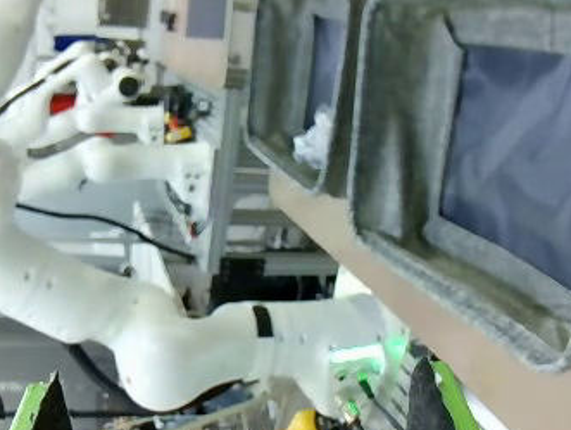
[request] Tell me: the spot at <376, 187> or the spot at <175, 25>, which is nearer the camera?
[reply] spot at <376, 187>
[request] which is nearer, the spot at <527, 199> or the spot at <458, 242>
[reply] spot at <527, 199>
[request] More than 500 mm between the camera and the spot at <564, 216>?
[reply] No
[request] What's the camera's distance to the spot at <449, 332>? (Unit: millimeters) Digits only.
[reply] 555
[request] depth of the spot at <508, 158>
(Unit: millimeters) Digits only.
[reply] 480
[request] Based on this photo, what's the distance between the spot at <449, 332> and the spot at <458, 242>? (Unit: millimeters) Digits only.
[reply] 84
